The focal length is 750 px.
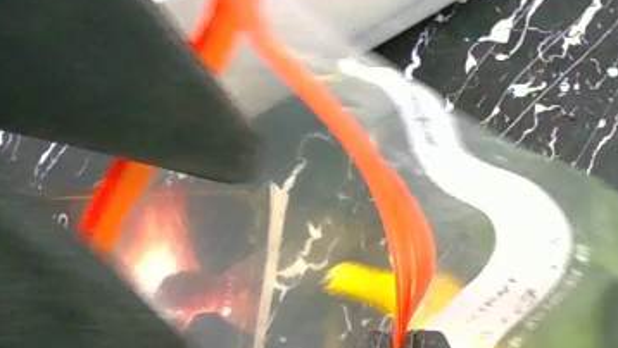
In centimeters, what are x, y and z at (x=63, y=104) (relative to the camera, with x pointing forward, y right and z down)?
(19.2, -5.7, -1.6)

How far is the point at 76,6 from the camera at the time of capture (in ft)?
0.60

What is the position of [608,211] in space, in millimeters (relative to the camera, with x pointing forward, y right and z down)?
(397, 167, 20)

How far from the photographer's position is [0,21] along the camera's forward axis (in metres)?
0.19

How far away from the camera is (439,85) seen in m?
0.48

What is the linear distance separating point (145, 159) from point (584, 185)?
0.954 feet

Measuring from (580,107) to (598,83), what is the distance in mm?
19

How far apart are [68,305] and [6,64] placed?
9.7cm

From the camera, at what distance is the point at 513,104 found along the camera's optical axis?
0.45m

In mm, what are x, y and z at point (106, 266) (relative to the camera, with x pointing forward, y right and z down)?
(112, -28, 13)

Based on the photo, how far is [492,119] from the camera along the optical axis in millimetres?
455

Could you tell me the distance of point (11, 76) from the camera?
0.627ft

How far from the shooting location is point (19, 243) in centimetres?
10.7

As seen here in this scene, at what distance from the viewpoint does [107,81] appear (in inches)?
7.47

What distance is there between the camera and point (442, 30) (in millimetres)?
503
